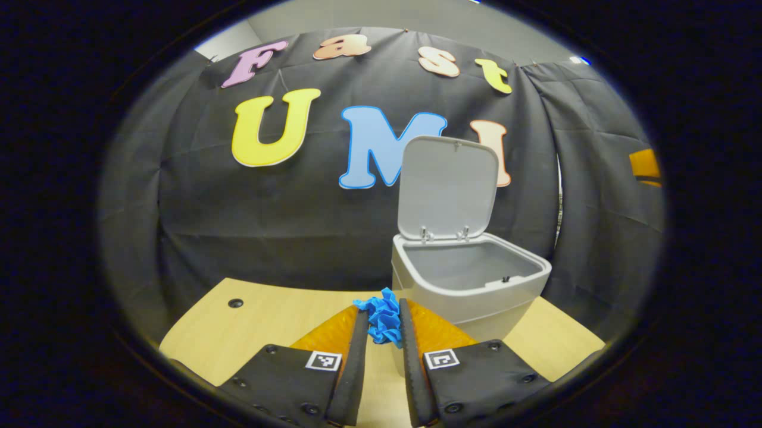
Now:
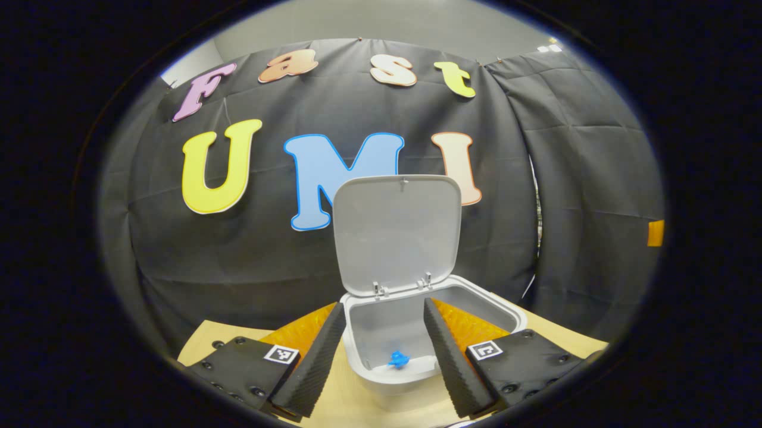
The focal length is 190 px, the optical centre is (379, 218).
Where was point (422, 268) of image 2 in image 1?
[462, 222]
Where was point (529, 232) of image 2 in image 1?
[549, 223]
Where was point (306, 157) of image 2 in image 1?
[361, 124]
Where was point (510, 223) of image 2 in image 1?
[533, 213]
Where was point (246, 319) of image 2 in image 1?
[272, 276]
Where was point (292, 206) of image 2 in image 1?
[342, 165]
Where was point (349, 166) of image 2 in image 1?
[397, 137]
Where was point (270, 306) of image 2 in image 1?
[302, 262]
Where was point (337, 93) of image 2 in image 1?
[389, 74]
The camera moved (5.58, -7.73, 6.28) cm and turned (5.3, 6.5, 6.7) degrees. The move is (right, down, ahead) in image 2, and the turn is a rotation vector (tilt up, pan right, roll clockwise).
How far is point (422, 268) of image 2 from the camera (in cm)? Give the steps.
Match in image 1: (462, 222)
Lens distortion: too large to triangulate
Depth by eye: about 32.9 cm
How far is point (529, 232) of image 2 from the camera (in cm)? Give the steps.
Match in image 1: (549, 223)
Lens distortion: too large to triangulate
Depth by eye: about 81.2 cm
